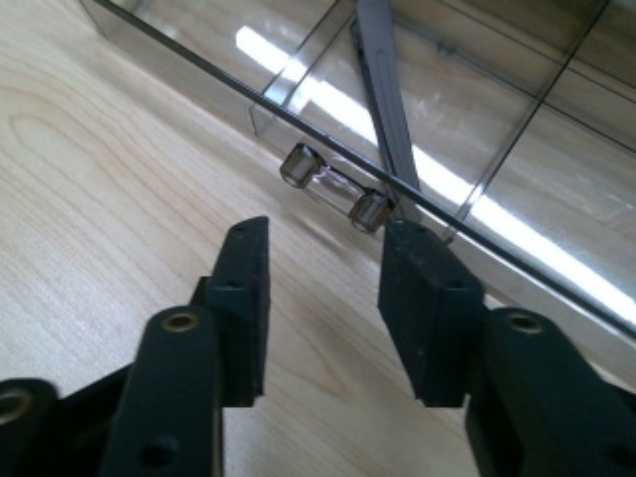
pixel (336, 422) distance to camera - 0.128 meters.
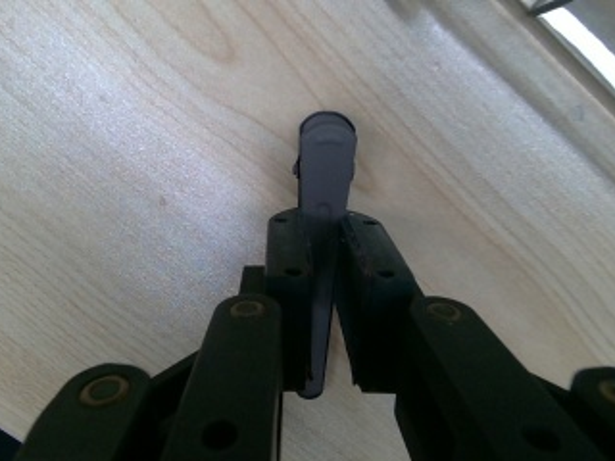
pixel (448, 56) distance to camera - 0.102 meters.
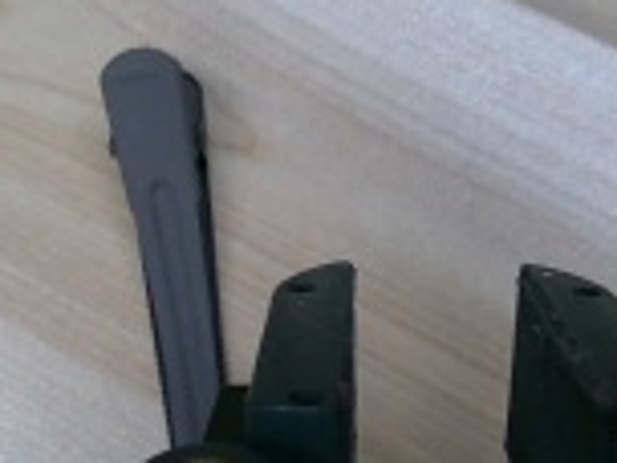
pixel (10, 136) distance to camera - 0.145 meters.
